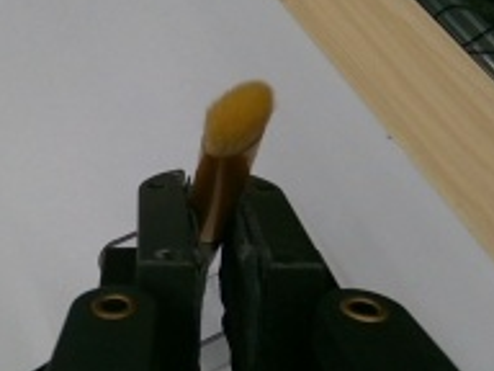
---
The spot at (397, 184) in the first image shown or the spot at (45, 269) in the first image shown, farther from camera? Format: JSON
{"estimate": "spot at (397, 184) in the first image shown"}
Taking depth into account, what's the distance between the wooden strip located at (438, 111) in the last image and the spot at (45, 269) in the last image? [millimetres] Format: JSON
{"estimate_mm": 268}
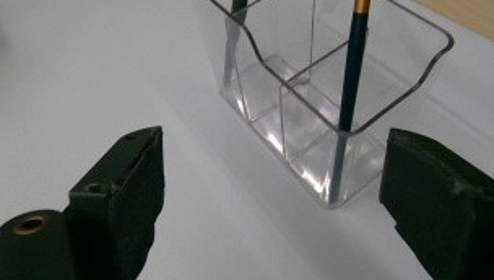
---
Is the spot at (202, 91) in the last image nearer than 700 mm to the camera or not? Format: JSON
{"estimate": true}
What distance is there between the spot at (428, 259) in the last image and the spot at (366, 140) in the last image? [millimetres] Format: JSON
{"estimate_mm": 83}
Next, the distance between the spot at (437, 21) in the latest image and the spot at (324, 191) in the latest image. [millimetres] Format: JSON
{"estimate_mm": 193}
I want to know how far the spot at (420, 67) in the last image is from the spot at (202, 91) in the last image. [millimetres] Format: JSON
{"estimate_mm": 160}
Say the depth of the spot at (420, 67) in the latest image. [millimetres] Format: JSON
{"estimate_mm": 170}
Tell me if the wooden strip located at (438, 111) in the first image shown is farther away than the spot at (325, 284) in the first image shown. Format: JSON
{"estimate": true}
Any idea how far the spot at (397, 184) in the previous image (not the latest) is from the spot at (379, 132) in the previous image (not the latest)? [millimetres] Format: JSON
{"estimate_mm": 34}
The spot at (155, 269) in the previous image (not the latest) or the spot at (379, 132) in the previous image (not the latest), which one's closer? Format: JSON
{"estimate": "spot at (155, 269) in the previous image (not the latest)"}
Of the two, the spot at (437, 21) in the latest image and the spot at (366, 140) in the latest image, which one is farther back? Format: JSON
{"estimate": "spot at (437, 21) in the latest image"}
